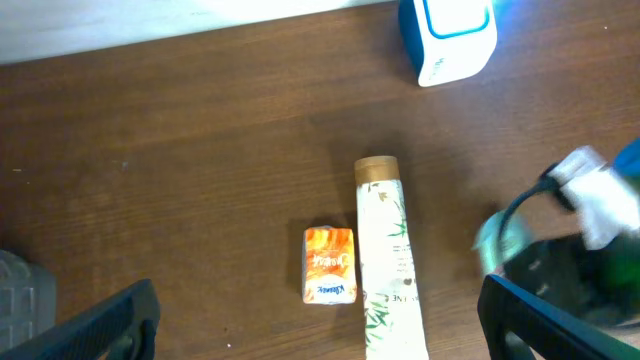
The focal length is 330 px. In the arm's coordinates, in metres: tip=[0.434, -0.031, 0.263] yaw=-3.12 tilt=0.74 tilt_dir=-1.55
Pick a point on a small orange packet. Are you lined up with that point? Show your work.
Small orange packet: pixel (330, 286)
Going straight down, the gripper lands at: (319, 282)
Error right in the image: about 0.011 m
Error up in the image: about -0.003 m
Image right, in the arm's axes = (cos(yaw), sin(yaw)) = (cos(-3.12), sin(-3.12)) = (-1.000, -0.022)
Image up, in the arm's axes = (-sin(yaw), cos(yaw)) = (0.022, -1.000)
Move = error right * image right + error up * image up = 0.011 * (-1.000, -0.022) + (-0.003) * (0.022, -1.000) = (-0.011, 0.003) m
Goal = tip + move = (0.434, -0.031) + (-0.011, 0.003) = (0.423, -0.028) m
Length of the move = sqrt((-0.011)^2 + 0.003^2) = 0.011 m
Lined up (within 0.02 m)? 0.011 < 0.02, so yes
